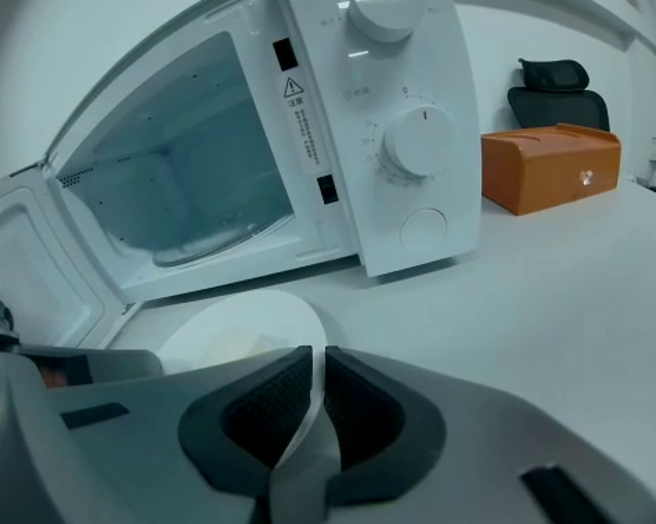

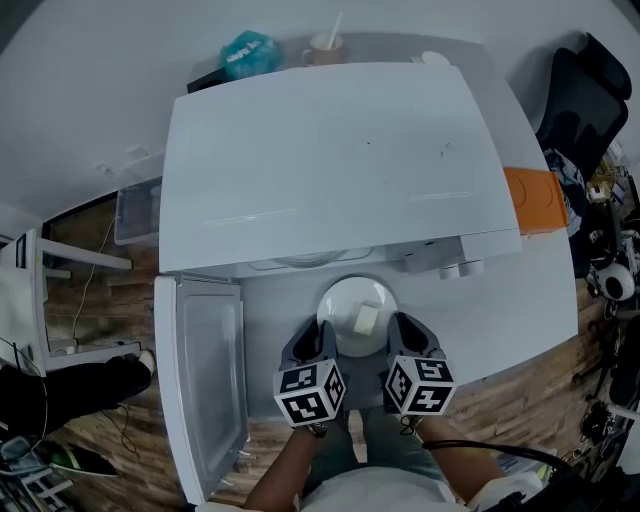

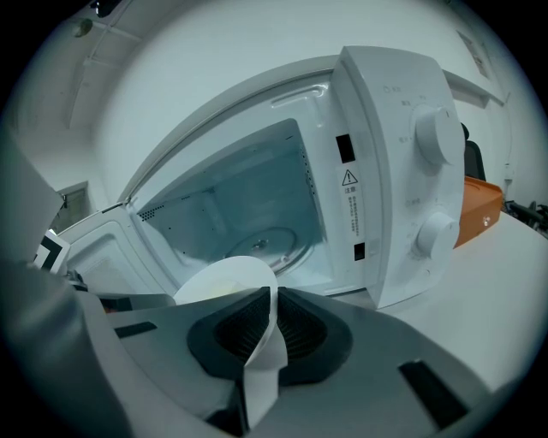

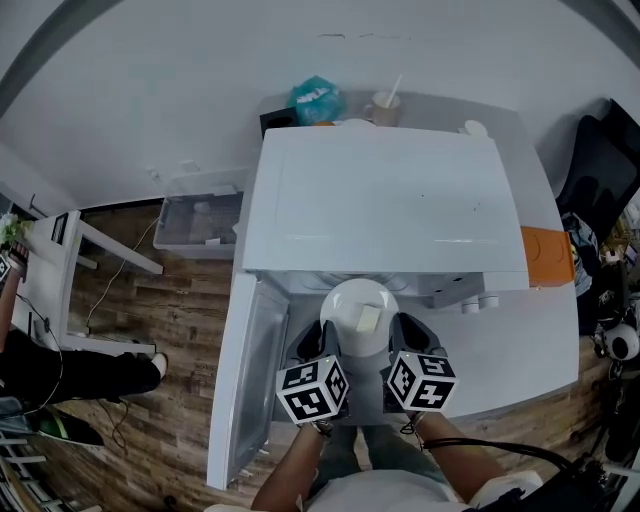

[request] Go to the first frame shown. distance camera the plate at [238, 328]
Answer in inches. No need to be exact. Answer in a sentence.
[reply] The camera is separated from the plate at [238, 328] by 6in.
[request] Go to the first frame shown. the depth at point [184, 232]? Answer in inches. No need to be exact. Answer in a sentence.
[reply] Seen from the camera, point [184, 232] lies at a depth of 13in.
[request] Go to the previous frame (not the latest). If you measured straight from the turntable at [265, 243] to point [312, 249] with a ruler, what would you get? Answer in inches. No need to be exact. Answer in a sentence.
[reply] The actual distance between the turntable at [265, 243] and point [312, 249] is close to 5in.
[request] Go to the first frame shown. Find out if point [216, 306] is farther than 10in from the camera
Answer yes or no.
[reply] No.
